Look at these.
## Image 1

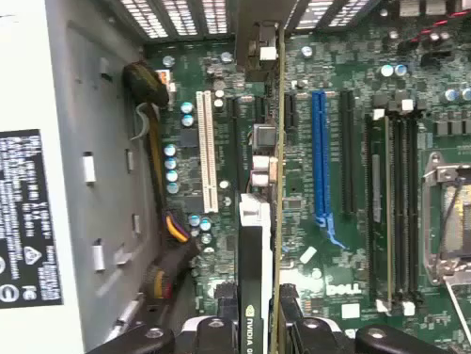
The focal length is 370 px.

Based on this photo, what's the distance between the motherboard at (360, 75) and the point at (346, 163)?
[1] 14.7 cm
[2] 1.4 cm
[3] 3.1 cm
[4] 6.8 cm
4
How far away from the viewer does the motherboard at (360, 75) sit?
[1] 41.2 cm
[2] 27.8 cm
2
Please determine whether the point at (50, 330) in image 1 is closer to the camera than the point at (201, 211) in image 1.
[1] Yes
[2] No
1
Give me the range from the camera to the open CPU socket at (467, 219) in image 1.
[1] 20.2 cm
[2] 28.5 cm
2
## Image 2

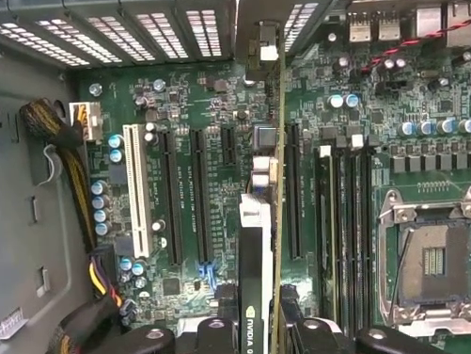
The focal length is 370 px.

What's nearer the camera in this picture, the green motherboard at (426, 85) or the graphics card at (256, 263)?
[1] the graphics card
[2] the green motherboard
1
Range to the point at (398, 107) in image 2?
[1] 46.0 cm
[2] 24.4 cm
2
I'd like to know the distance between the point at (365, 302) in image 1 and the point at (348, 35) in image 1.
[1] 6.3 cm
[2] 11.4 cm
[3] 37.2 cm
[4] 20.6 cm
4
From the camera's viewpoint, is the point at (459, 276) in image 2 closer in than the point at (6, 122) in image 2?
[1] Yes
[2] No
2
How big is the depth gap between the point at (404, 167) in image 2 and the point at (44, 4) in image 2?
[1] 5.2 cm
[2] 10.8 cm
2
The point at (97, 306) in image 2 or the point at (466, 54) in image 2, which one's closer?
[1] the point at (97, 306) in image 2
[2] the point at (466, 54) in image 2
1
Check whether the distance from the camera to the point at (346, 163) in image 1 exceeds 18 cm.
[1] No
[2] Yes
2
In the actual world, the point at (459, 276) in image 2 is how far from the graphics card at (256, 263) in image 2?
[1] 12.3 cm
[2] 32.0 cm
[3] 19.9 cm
3
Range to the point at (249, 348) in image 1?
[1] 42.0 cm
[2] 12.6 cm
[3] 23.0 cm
2
